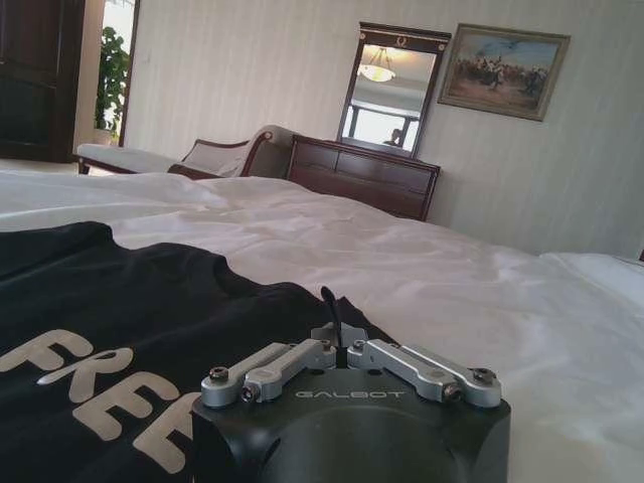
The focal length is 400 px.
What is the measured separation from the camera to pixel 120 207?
62.5 centimetres

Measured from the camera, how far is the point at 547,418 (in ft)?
1.076

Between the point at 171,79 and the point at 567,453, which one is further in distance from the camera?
the point at 171,79

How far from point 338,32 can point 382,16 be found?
0.383 metres

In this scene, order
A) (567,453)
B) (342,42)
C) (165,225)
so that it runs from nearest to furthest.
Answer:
1. (567,453)
2. (165,225)
3. (342,42)

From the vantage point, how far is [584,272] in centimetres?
109.5

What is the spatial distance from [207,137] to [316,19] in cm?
147.0

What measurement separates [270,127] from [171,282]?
2.687 m

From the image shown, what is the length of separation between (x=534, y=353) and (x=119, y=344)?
426 mm

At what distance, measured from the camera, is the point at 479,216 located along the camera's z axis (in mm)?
3194

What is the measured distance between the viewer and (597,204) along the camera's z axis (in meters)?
2.915

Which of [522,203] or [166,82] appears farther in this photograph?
[166,82]

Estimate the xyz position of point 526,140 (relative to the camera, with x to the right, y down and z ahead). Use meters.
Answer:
(1.606, -0.811, 3.004)

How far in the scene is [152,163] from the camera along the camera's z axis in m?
3.335

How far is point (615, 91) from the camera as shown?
2780 mm

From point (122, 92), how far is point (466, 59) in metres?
3.605

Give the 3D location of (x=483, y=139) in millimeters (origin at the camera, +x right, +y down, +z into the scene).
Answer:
(1311, -842, 3099)

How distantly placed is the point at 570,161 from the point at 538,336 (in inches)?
118.89

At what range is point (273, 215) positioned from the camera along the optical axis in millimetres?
842

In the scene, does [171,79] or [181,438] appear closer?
[181,438]

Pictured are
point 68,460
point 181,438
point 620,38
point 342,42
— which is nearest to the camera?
point 68,460

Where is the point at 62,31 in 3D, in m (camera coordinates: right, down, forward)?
(-2.626, -2.212, 4.019)

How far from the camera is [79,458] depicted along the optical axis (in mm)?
191
